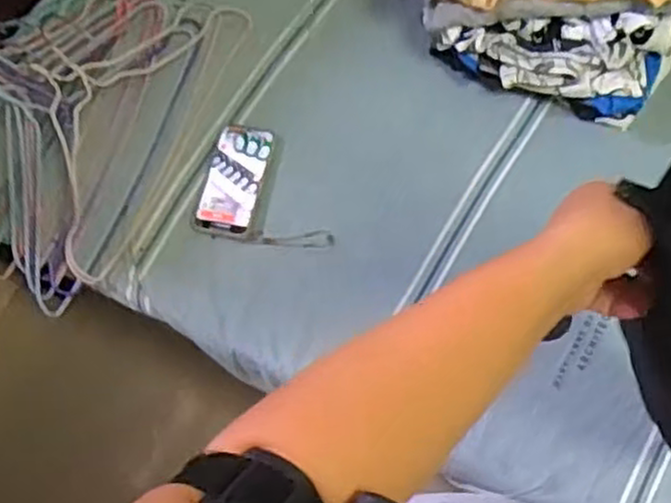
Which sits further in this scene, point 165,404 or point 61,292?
point 165,404

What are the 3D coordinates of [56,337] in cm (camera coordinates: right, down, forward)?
(-55.8, 18.3, 156.6)

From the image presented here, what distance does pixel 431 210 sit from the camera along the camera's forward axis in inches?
36.49

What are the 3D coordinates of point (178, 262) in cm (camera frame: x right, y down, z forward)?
(-19.1, 1.8, 95.1)

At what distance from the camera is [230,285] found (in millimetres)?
934

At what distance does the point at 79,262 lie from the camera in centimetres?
95.0

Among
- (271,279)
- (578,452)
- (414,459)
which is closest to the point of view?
(414,459)

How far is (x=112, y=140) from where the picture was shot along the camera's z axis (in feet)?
3.251

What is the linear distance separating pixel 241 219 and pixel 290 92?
185 mm

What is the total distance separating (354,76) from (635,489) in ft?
2.044

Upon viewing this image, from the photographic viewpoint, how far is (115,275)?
954mm

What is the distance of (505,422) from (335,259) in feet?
0.947

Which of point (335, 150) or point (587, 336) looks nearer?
point (587, 336)

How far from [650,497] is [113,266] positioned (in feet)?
2.284

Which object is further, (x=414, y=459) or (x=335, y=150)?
(x=335, y=150)

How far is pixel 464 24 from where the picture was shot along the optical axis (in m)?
0.924

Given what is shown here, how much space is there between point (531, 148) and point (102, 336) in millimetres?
1048

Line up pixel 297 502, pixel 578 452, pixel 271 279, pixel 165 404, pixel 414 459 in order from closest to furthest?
pixel 297 502 → pixel 414 459 → pixel 578 452 → pixel 271 279 → pixel 165 404

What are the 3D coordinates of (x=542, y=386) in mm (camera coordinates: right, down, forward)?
(247, 161, 844)

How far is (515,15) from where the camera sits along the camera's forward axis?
2.944ft

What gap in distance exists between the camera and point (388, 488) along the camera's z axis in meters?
0.328

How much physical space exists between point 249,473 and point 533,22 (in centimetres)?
76.3

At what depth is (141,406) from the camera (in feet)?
5.515
